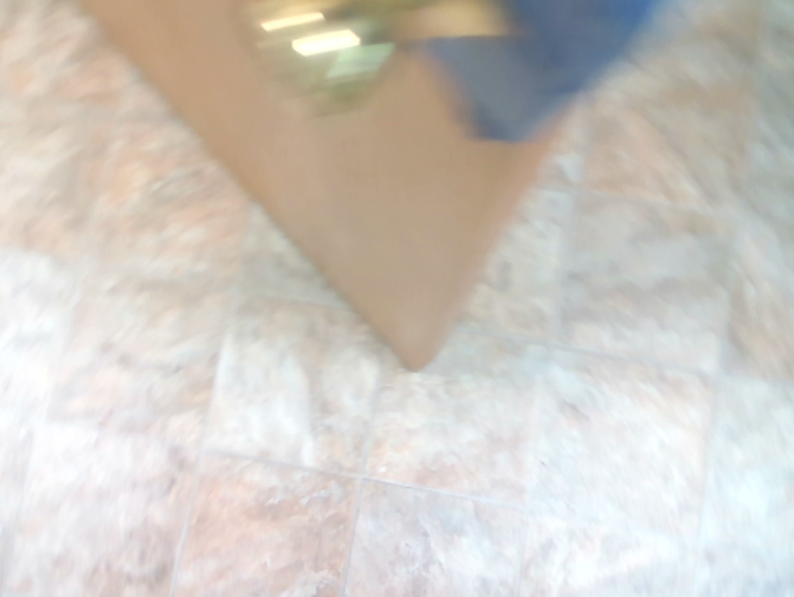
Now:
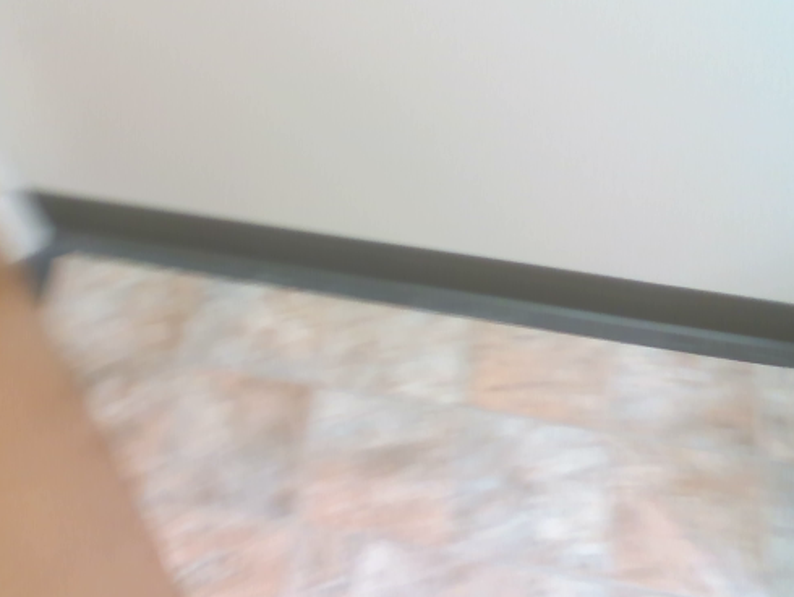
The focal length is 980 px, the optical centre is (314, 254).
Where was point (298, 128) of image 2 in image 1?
out of view
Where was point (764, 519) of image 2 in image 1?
[756, 129]
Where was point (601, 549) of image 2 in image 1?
[585, 159]
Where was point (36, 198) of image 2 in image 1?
out of view
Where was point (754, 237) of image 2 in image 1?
out of view
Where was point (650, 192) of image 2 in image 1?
out of view
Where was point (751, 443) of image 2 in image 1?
[752, 54]
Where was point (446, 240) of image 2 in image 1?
out of view
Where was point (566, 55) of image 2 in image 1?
out of view
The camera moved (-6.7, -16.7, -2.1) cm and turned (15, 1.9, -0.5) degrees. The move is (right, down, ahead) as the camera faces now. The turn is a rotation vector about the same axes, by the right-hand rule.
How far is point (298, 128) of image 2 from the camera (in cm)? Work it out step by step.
Match in image 1: out of view, so can't triangulate
Depth ~ 117.4 cm
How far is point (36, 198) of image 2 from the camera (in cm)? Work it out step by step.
Match in image 1: out of view, so can't triangulate
Depth ~ 141.9 cm
